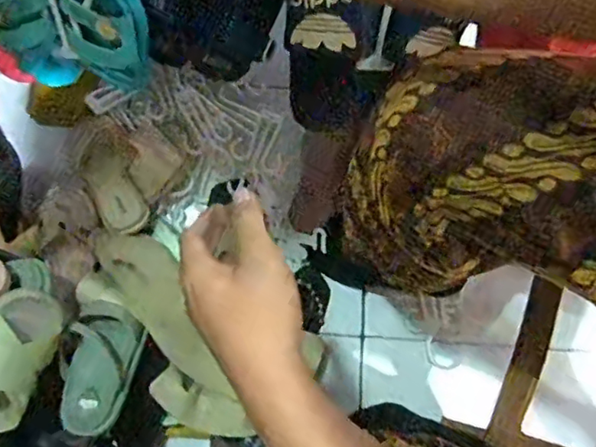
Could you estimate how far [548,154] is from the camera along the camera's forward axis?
1.203 ft

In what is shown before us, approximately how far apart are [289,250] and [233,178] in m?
0.146

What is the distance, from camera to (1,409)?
0.635 m

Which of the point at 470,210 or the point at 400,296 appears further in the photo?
the point at 400,296

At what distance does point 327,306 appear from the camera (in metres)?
0.905

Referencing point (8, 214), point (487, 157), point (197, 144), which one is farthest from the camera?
point (197, 144)

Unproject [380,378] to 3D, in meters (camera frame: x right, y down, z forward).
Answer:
(0.123, 0.235, 0.904)

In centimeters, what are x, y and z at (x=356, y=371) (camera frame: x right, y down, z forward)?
(8.6, 22.5, 90.2)

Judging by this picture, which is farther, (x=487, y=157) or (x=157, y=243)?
(x=157, y=243)

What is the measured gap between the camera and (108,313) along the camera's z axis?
2.330 ft

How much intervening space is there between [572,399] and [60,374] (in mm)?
751

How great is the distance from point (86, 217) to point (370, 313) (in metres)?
0.456

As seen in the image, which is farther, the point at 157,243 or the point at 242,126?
the point at 242,126

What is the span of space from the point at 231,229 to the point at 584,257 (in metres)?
0.234

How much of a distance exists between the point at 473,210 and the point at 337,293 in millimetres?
521

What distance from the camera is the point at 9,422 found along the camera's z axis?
646 millimetres

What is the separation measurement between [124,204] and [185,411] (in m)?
0.304

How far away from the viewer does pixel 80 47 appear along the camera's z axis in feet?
1.894

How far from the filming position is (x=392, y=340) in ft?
3.002

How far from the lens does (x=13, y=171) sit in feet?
2.563

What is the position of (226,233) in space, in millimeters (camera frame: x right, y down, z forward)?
(-46, 6, 365)

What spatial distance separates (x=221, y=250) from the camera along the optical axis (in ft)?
1.187

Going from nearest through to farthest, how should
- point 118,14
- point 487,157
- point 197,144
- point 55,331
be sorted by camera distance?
point 487,157 → point 118,14 → point 55,331 → point 197,144
